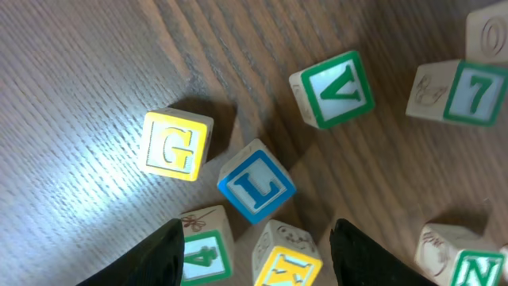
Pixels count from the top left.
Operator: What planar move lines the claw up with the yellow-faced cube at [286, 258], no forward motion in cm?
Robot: 1.8 to the right, 4.7 down
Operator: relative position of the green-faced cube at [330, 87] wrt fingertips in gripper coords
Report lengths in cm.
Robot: 3.7 to the right, 4.2 up, 5.3 forward
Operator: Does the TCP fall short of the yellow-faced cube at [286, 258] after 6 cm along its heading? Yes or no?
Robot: no
